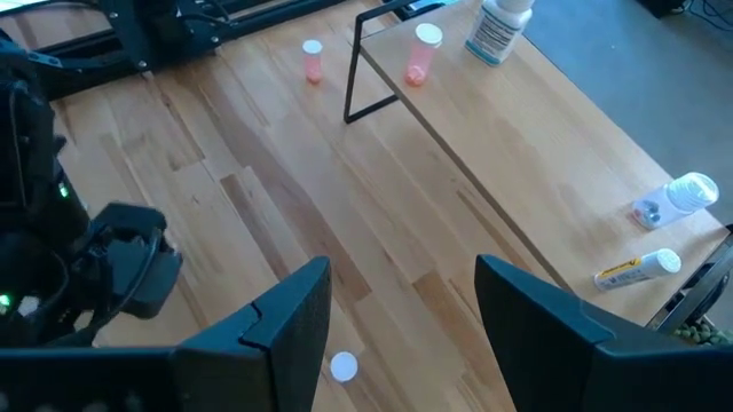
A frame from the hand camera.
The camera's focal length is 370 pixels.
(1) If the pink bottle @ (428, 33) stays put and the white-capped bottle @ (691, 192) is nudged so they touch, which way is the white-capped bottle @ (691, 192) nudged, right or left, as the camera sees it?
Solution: Left
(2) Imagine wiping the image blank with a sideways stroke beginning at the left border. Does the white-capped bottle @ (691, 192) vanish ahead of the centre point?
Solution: No
